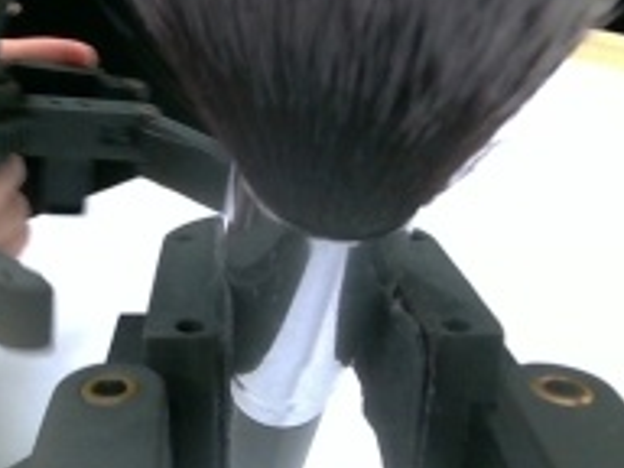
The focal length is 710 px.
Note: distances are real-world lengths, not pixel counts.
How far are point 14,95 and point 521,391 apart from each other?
220mm

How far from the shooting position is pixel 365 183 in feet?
0.240

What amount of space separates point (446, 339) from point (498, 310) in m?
0.254

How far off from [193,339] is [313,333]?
0.070 feet

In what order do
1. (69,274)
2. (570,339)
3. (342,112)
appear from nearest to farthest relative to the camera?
(342,112)
(570,339)
(69,274)

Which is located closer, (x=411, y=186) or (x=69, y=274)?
(x=411, y=186)

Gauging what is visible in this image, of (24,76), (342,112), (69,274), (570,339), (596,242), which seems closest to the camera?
(342,112)

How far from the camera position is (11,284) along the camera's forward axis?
0.166 meters

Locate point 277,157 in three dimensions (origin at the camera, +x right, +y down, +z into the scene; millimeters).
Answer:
(-4, -8, 73)

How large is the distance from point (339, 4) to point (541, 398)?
4.2 cm

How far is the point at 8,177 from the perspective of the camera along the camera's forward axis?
9.75 inches

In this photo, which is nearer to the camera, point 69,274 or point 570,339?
point 570,339

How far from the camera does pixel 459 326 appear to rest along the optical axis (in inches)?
3.06

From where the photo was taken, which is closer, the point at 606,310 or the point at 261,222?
the point at 261,222

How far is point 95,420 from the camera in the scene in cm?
6.2

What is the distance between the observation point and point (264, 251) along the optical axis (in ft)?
0.273

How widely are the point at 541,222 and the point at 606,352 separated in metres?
0.096

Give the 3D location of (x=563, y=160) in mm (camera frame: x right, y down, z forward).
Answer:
(139, -41, 413)

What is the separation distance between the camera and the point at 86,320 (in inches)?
14.46

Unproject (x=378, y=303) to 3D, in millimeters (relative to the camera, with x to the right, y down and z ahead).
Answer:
(8, 9, 90)

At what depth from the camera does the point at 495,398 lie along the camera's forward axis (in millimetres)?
76

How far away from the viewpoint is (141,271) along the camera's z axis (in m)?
0.400
